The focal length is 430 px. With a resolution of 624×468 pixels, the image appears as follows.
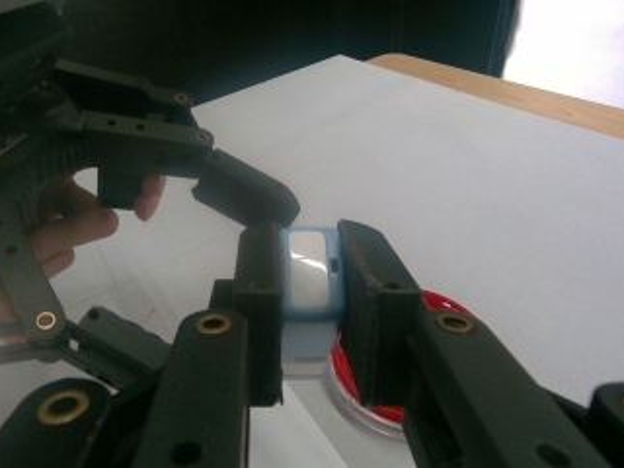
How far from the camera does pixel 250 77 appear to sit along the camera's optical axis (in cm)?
122.4

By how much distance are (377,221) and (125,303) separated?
0.18 m

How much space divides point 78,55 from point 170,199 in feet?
2.82

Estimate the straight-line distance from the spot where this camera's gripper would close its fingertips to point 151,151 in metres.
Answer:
0.08

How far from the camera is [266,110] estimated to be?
46.8cm

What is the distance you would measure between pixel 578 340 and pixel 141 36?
1.11 meters

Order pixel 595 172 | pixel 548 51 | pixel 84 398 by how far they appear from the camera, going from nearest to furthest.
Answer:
1. pixel 84 398
2. pixel 595 172
3. pixel 548 51

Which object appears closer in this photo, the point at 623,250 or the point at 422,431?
the point at 422,431

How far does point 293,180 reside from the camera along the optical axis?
358mm

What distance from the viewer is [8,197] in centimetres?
11.4

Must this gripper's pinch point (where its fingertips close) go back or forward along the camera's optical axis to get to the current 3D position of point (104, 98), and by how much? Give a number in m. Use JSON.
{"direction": "forward", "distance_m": 0.038}

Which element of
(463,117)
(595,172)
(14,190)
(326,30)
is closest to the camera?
(14,190)

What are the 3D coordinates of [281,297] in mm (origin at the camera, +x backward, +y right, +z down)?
(-74, -5, 11)

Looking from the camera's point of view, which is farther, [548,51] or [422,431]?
[548,51]

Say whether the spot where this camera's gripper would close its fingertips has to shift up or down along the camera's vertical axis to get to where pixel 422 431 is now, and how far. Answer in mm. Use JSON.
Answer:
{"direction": "down", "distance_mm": 26}

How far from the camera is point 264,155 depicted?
39.5 centimetres

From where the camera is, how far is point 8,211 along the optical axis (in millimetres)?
111

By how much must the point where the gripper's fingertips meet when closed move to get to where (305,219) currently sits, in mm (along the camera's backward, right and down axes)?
(-204, -3, -17)

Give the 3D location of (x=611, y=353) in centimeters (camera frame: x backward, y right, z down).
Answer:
(-21.7, 14.2, 5.7)

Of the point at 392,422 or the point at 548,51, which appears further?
the point at 548,51

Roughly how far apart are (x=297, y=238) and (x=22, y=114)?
3.91 inches

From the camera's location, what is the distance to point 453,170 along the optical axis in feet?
1.15

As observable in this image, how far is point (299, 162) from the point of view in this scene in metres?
0.38

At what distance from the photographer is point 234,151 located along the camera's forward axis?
0.41 meters

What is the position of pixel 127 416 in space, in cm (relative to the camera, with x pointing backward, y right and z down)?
(-6.0, -2.7, 2.7)

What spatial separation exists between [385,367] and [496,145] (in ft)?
1.13

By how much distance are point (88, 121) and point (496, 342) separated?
13.7 centimetres
